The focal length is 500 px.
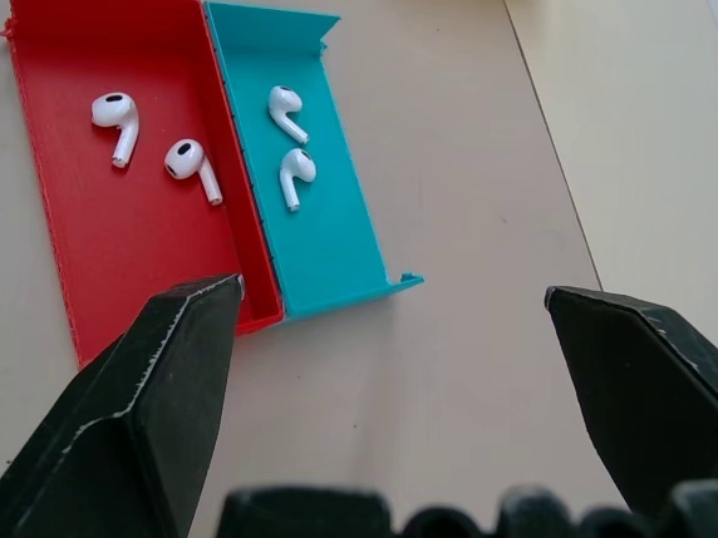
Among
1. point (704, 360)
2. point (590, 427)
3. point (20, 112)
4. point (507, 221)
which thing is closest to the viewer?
point (704, 360)

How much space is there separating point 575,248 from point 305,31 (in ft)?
0.775

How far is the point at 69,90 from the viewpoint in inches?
8.23

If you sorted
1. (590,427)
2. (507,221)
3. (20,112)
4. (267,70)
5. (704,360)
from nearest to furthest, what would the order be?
(704,360), (590,427), (20,112), (267,70), (507,221)

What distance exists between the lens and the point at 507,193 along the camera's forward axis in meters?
0.335

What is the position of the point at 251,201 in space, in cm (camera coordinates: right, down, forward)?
(-4.4, -2.8, 20.6)

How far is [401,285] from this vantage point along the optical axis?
23.3 cm

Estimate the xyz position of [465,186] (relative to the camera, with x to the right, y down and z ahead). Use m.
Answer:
(0.068, -0.053, 0.316)

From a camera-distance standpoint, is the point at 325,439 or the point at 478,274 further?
the point at 478,274

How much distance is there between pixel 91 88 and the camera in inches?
8.40

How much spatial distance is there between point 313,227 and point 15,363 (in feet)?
0.444

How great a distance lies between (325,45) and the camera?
0.281 metres

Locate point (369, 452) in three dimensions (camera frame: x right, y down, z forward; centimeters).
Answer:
(0.5, 8.6, 23.4)

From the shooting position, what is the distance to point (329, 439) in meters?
0.226

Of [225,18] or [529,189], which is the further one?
[529,189]

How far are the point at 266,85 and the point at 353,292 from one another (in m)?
0.118

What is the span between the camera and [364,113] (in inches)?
11.41

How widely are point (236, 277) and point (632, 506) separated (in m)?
0.081

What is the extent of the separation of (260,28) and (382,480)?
0.230 meters

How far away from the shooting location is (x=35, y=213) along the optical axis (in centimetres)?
19.3

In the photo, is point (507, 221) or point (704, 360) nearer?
point (704, 360)

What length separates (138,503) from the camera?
64 mm

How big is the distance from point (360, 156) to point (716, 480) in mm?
240
